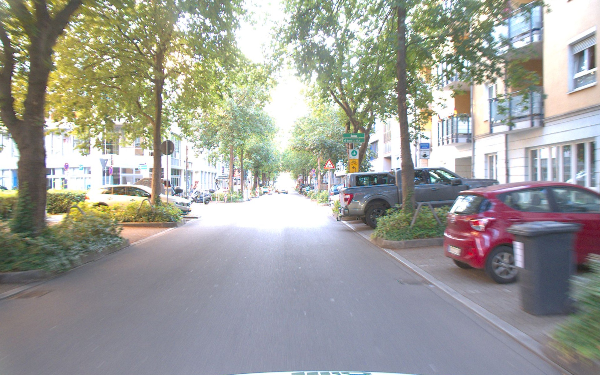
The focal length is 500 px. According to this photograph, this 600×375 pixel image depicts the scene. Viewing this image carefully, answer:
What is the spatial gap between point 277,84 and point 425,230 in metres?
11.8

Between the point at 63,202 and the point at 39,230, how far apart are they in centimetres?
1818

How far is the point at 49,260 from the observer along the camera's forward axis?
354 inches

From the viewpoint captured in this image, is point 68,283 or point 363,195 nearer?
point 68,283

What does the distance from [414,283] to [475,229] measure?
1.29 meters

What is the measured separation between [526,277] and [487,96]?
1809 centimetres

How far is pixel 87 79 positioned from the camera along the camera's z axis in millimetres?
18739

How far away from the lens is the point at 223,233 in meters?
16.1

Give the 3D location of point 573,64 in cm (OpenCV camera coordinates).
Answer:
(861, -367, 1614)

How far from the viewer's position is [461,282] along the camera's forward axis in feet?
26.3

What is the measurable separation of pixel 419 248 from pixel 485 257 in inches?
162

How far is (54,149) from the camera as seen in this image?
150ft

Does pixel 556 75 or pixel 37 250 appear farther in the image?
pixel 556 75

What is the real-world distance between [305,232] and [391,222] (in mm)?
4007

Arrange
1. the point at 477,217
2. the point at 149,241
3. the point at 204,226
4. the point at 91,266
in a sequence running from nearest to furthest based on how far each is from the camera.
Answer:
the point at 477,217 < the point at 91,266 < the point at 149,241 < the point at 204,226

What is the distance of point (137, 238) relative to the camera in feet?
51.0

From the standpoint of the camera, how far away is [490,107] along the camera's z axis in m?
20.1

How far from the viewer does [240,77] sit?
77.9ft

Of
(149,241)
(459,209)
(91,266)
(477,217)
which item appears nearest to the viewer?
(477,217)

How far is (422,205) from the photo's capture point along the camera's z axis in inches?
558

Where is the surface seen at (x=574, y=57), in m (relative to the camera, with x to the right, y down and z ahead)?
(8.62, -3.89, 16.15)

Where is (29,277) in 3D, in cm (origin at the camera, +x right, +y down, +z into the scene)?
(-462, 148, 846)
